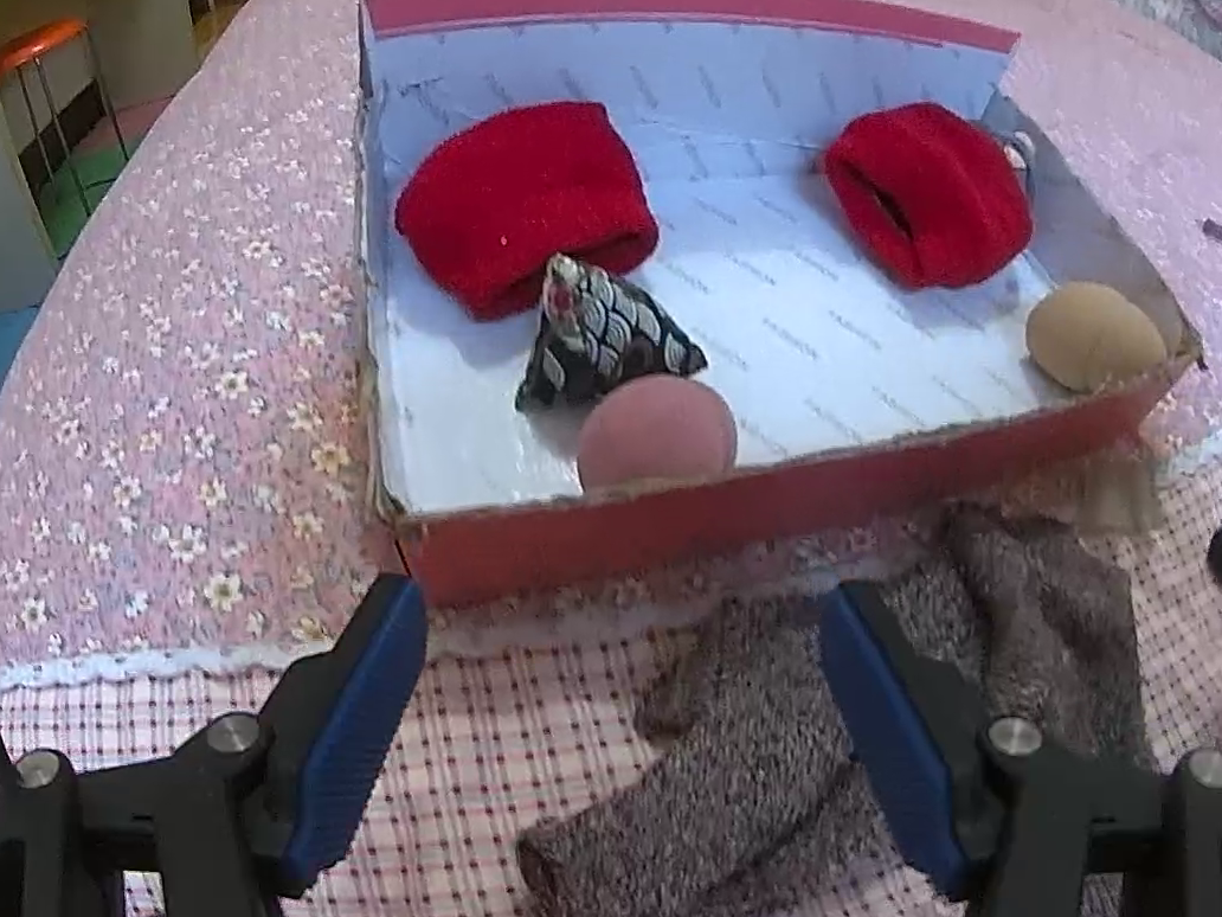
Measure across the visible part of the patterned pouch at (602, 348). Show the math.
True size: about 4.6 cm
Endpoints: (536, 333), (700, 372)
Apparent size = sqrt((700 - 536)^2 + (372 - 333)^2) = 169 px
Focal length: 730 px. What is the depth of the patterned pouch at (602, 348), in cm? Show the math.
Distance = focal length * true size / apparent size = 730 * 4.6 / 169 = 19.9 cm
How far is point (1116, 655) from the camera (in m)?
0.15
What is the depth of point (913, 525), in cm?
20.5
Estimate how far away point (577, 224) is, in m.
0.22
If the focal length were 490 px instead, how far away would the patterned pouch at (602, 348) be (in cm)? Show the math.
Distance = focal length * true size / apparent size = 490 * 4.6 / 169 = 13.3 cm
